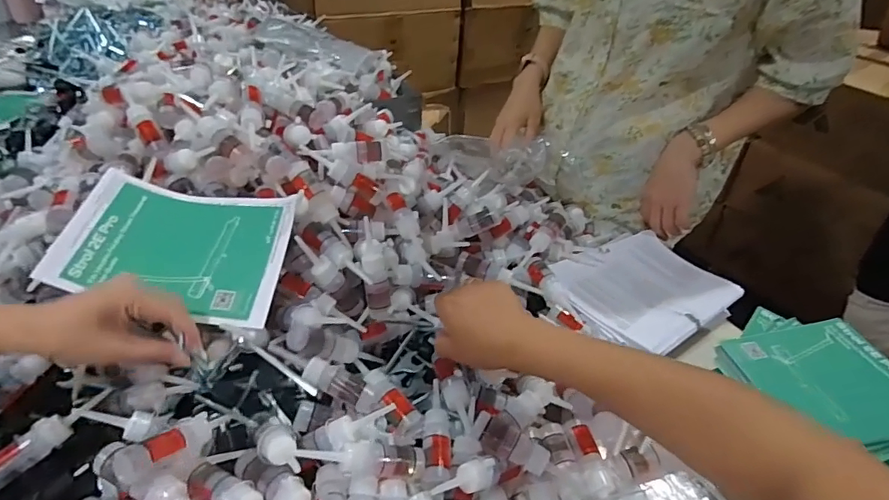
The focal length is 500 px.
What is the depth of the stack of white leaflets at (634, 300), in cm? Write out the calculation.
Endpoints: (549, 266), (743, 293)
Real span ~ 26.1 cm
Apparent span = sqrt((743 - 549)**2 + (293 - 266)**2) = 196 px
Depth = focal length * real span / apparent span = 500 * 26.1 / 196 = 66.6 cm
